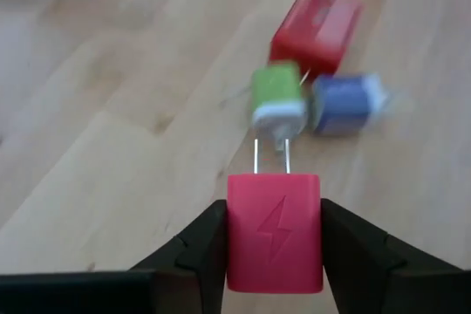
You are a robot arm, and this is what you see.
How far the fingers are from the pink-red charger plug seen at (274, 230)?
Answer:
0.7 inches.
